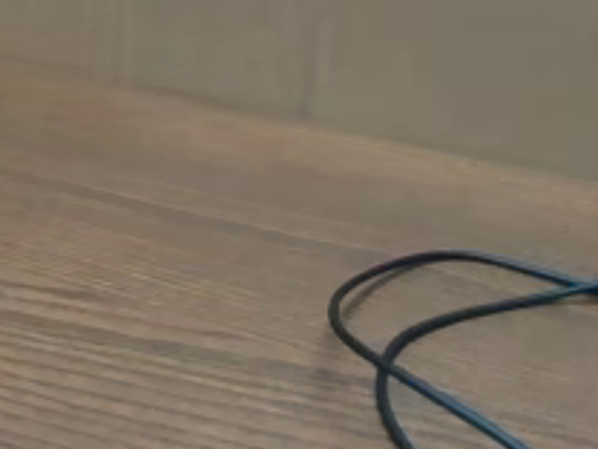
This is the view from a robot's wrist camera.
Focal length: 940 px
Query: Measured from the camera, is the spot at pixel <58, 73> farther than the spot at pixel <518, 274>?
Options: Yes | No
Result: Yes
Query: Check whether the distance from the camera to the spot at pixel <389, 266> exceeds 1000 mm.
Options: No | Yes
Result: No
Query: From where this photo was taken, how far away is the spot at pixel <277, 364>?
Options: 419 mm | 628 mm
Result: 419 mm
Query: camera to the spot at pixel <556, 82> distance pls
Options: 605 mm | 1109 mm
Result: 605 mm
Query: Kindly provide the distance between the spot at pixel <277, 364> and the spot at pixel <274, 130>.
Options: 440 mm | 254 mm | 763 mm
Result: 254 mm
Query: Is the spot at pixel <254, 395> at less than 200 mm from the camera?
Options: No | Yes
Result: No
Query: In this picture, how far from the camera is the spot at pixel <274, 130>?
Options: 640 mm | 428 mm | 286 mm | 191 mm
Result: 640 mm
